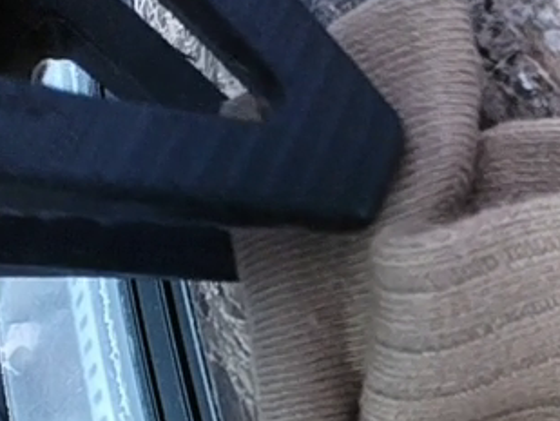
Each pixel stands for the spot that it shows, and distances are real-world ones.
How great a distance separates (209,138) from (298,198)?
0.037ft

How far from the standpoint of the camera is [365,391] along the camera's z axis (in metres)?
0.075

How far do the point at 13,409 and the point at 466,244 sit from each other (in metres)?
0.571

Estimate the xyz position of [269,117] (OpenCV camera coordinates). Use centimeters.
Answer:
(-0.1, -1.0, 6.7)

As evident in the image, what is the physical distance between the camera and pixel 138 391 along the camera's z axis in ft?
0.676

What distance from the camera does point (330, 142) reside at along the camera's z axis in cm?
6.8

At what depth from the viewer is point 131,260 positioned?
0.286 feet

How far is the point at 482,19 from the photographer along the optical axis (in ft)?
0.266

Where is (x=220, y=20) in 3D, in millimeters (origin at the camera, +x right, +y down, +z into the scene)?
(-7, -21, 66)

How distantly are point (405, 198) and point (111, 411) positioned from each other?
0.194 meters

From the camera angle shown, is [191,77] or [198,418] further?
[198,418]

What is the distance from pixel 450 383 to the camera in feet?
0.228

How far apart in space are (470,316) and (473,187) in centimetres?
1.6

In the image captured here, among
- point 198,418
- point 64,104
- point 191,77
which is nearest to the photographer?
point 64,104

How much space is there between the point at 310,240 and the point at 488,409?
0.031 m

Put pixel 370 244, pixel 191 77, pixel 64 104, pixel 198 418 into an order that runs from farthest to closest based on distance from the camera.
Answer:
pixel 198 418
pixel 191 77
pixel 370 244
pixel 64 104

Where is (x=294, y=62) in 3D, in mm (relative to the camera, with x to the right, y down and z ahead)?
(2, -16, 68)

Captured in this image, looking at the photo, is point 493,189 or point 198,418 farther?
point 198,418

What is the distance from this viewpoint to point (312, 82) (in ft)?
0.224

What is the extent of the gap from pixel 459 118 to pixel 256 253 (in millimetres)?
32

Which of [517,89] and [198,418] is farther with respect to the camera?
[198,418]

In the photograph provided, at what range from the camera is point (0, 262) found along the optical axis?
85 millimetres

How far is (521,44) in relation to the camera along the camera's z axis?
76 millimetres
